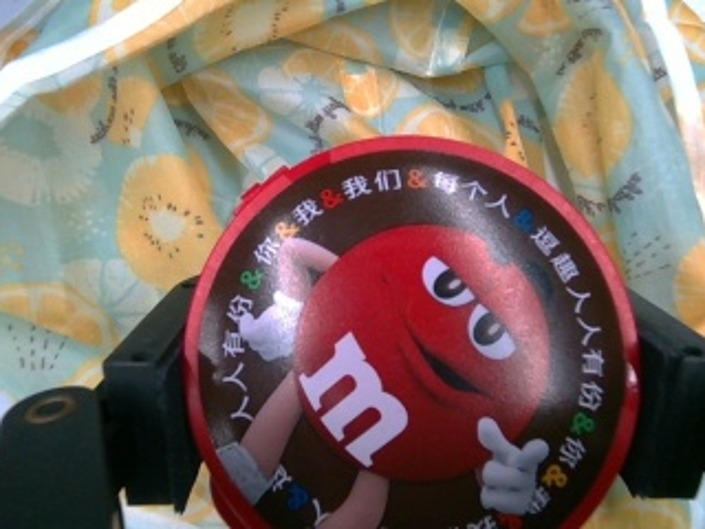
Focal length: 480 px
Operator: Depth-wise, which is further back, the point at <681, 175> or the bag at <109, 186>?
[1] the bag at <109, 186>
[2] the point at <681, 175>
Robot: [1]
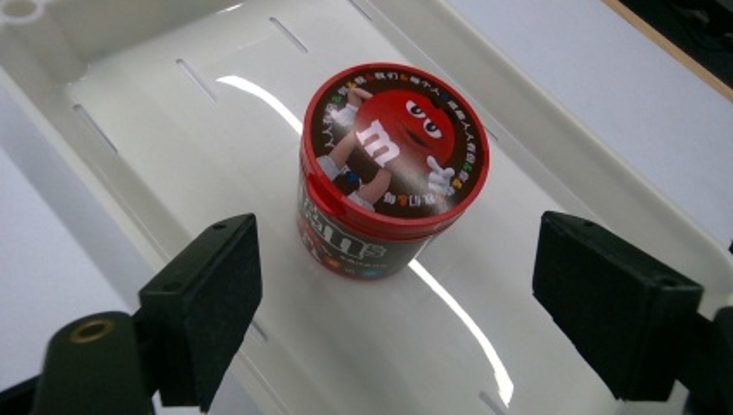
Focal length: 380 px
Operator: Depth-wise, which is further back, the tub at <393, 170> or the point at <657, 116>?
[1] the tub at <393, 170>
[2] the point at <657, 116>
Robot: [2]
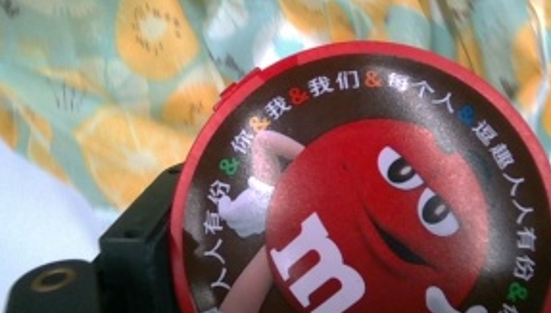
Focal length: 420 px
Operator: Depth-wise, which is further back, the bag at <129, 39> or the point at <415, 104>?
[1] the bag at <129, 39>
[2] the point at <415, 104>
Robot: [1]
